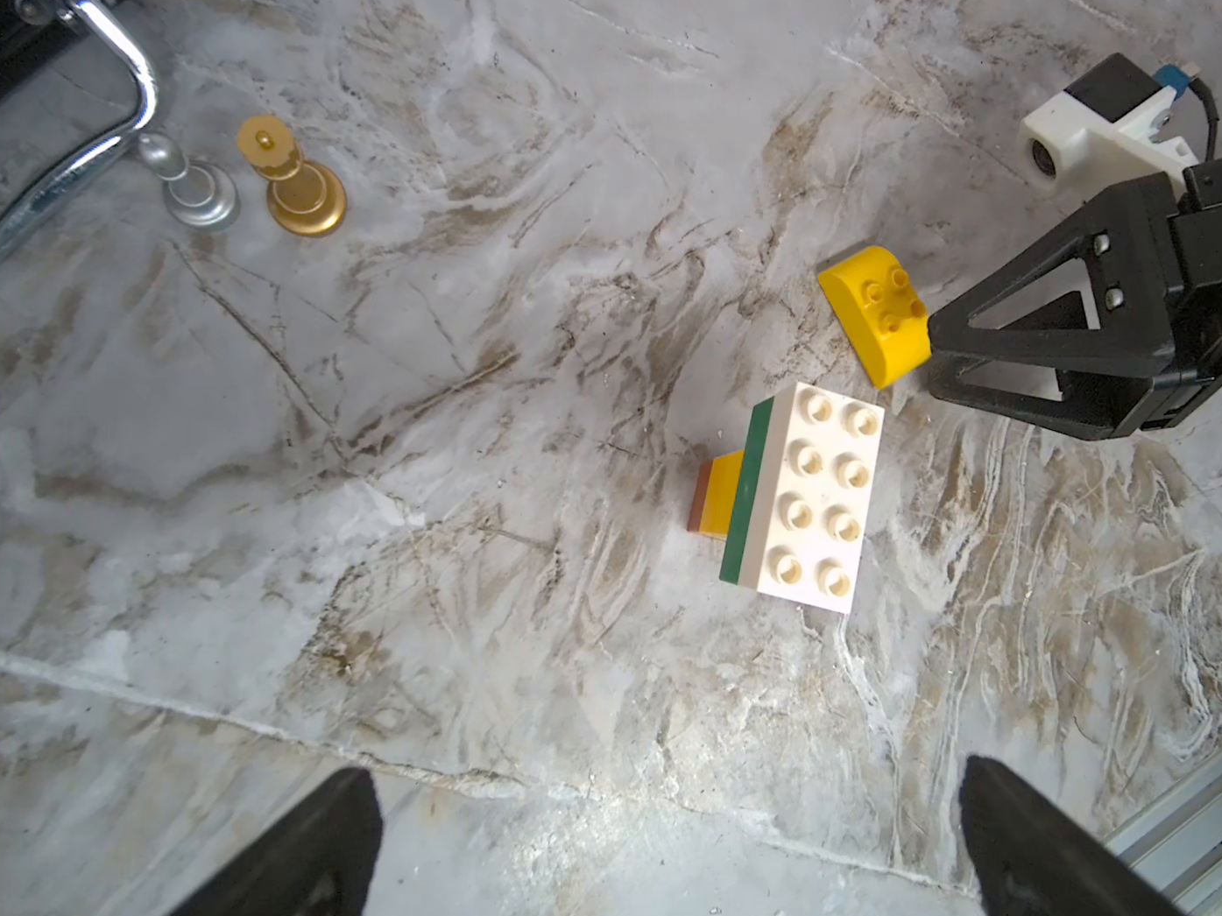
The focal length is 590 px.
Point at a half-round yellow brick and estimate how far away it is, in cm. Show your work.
Pixel: (876, 314)
Opposite edges: (851, 256), (913, 370)
Size in the image = sqrt((913 - 851)^2 + (370 - 256)^2) = 130 px
Real size ≈ 6.1 cm
Depth = focal length * real size / size in the image = 590 * 6.1 / 130 = 27.7 cm
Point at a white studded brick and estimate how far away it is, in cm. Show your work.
Pixel: (806, 505)
Opposite edges: (794, 599), (834, 393)
Size in the image = sqrt((834 - 794)^2 + (599 - 393)^2) = 210 px
Real size ≈ 6.3 cm
Depth = focal length * real size / size in the image = 590 * 6.3 / 210 = 17.7 cm
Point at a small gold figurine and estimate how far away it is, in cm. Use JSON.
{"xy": [299, 178], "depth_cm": 22.4}
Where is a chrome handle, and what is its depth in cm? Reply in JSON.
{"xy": [147, 82], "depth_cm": 22.7}
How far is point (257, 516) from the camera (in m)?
0.236
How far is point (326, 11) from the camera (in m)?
0.258
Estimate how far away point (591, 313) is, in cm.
27.4
